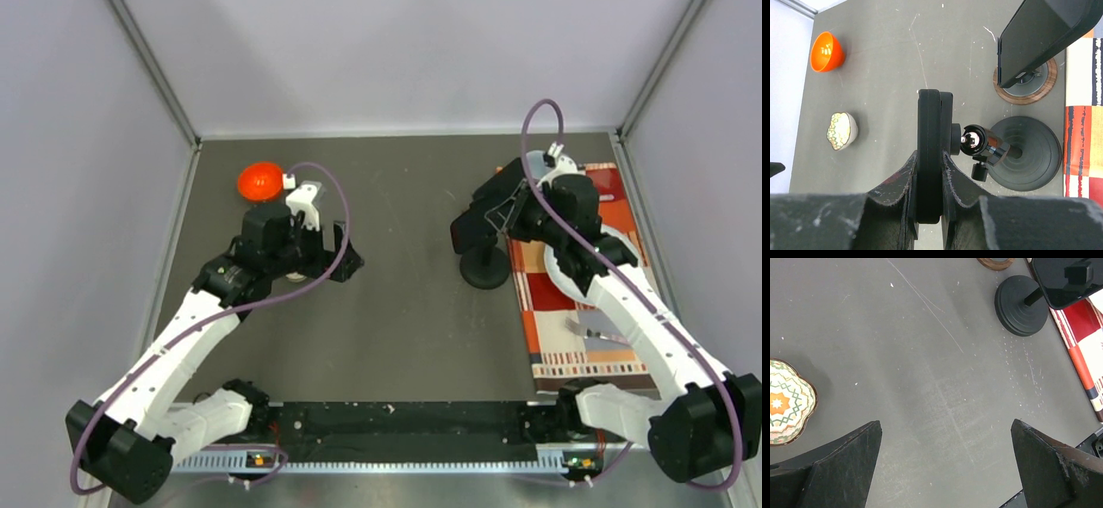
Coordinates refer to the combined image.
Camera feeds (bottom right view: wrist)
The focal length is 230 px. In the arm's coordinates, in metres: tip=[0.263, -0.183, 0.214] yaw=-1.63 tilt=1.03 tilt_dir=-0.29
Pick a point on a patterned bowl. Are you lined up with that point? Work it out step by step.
Patterned bowl: at (778, 400)
Where the gripper would land if lowered vertically: (900, 426)
Offset right in the image: about -0.152 m
Offset up in the image: about 0.033 m
Image right, in the arm's axes = (cos(yaw), sin(yaw)) = (cos(-1.63), sin(-1.63)) = (-0.059, -0.998)
Image up, in the arm's axes = (-sin(yaw), cos(yaw)) = (0.998, -0.059)
Move = offset right * image right + offset up * image up = -0.152 * (-0.059, -0.998) + 0.033 * (0.998, -0.059) = (0.042, 0.150) m
Goal = tip + move = (0.263, -0.183) + (0.042, 0.150) = (0.305, -0.033) m
Distance to move = sqrt(0.042^2 + 0.150^2) = 0.156 m
Lined up (within 0.02 m)? 0.156 >= 0.02, so no
